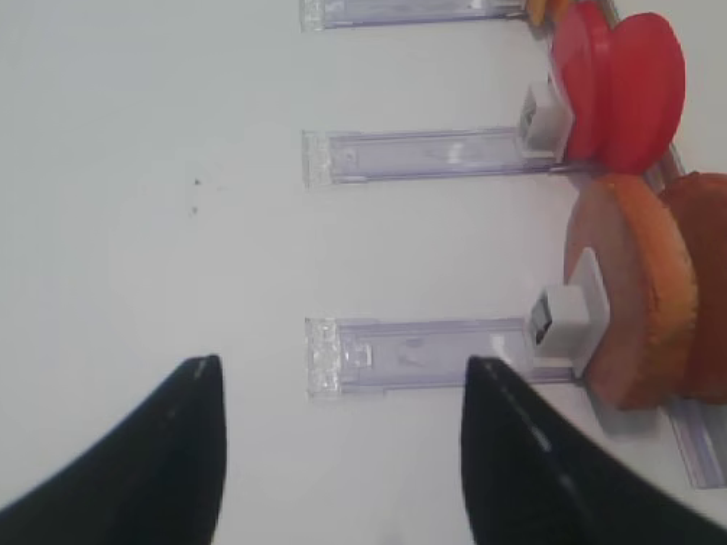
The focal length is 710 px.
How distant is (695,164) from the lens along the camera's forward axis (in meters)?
0.412

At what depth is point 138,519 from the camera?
74 mm

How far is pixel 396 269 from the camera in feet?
1.229

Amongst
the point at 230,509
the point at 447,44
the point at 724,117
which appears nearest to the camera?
the point at 230,509

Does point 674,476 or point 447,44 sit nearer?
point 674,476

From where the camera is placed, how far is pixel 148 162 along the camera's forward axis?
41.4cm

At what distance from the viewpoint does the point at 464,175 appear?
0.409 meters

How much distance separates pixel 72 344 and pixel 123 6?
0.267 meters

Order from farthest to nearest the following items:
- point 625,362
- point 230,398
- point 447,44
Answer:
point 447,44
point 230,398
point 625,362

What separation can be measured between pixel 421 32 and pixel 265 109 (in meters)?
0.124

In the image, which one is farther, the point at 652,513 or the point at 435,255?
the point at 435,255

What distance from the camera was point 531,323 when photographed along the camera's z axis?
33.8 cm

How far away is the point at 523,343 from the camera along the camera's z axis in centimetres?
35.0

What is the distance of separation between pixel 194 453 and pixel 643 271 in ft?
0.676

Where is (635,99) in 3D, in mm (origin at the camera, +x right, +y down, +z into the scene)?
(135, -87, 354)

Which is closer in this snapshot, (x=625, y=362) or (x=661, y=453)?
(x=625, y=362)

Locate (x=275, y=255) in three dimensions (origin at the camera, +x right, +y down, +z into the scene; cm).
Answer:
(-4.8, -0.9, 38.0)

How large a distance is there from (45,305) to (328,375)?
0.152 metres

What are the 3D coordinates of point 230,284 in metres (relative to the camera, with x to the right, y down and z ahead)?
(-0.070, 0.006, 0.370)

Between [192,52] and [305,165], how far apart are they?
0.129 meters

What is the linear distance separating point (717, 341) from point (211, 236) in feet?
0.810

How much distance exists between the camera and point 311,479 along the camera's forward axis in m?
0.318

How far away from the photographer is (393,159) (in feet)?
1.362
